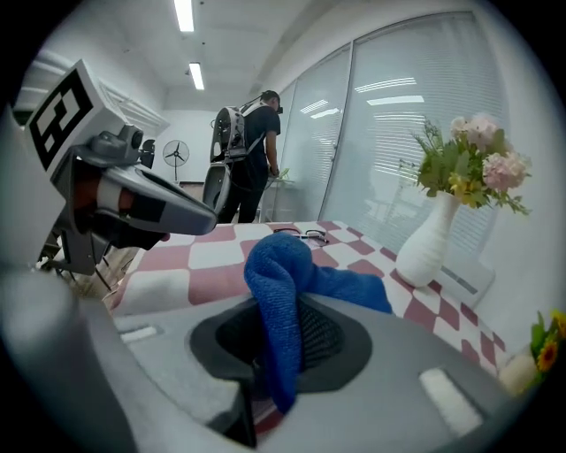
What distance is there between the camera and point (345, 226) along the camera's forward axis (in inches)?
18.10

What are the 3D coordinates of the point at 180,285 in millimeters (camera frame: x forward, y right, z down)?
(140, -135, 77)

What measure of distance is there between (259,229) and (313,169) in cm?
117.7

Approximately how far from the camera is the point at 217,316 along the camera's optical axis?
60 mm

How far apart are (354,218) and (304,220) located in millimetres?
600

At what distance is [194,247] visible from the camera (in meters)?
0.21

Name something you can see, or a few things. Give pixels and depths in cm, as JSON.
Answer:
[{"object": "cloth", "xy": [279, 274], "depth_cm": 9.6}]

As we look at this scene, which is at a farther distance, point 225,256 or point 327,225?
point 327,225

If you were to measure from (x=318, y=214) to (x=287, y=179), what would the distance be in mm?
748

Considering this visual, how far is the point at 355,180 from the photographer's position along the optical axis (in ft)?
2.87

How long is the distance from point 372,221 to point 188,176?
12.574 ft

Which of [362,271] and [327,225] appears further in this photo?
[327,225]

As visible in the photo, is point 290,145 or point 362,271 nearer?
point 362,271

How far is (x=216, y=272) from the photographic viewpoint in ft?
0.58

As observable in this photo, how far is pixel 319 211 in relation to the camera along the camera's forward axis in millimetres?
1211

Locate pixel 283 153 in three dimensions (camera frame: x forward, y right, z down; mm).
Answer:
(1861, -13, -1098)

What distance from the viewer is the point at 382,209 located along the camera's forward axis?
0.71 metres

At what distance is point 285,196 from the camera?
183.1cm
